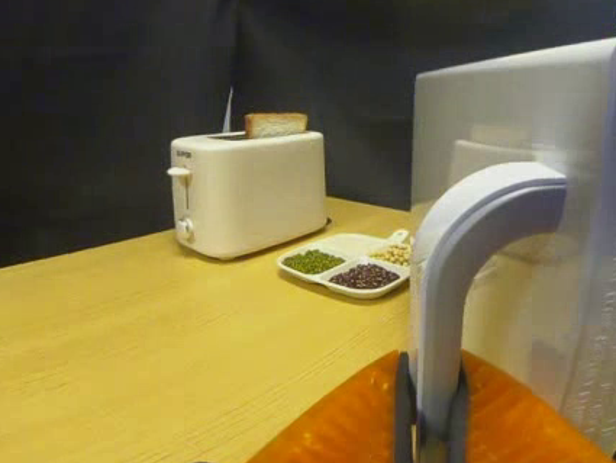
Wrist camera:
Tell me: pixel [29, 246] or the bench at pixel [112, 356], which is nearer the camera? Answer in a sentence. Between pixel [29, 246] and the bench at pixel [112, 356], the one closer to the camera is the bench at pixel [112, 356].
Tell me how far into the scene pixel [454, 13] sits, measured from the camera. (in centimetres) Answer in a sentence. From the viewpoint of this photo, pixel [454, 13] is 67.2 cm away.
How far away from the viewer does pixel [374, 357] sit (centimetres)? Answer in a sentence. Seen from the camera, pixel [374, 357] lies at a depth of 37.1 cm.
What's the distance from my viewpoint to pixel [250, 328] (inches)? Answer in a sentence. The estimated depth of pixel [250, 328] from the camera is 17.1 in.
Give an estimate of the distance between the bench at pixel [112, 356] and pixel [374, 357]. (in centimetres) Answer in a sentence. Between the bench at pixel [112, 356] and pixel [374, 357], the distance is 22.4 cm.
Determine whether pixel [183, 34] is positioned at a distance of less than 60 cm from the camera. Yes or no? no
